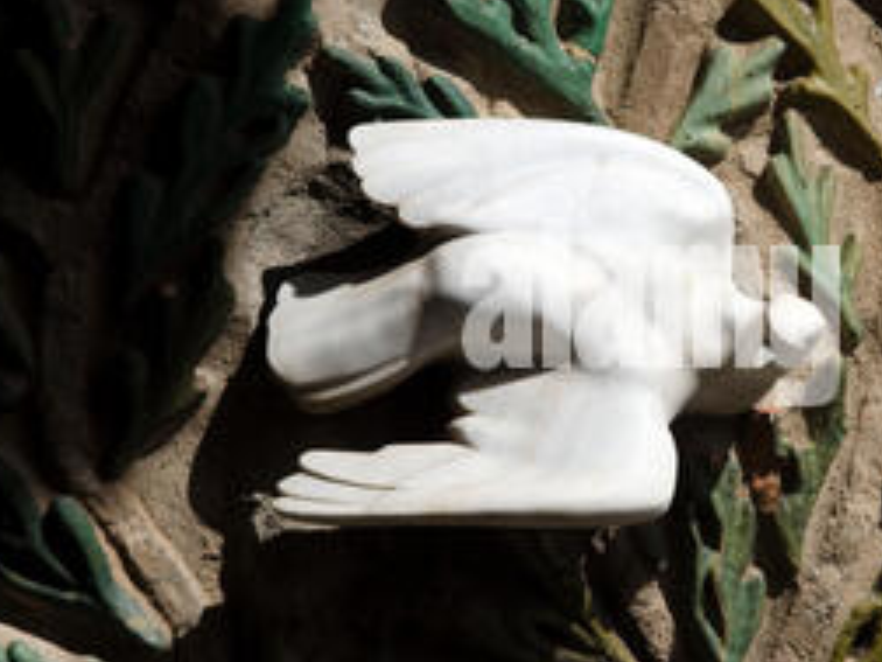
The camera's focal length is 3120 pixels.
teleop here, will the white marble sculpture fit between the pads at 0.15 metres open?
nope
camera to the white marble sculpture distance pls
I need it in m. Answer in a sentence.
It's about 2.32 metres away.
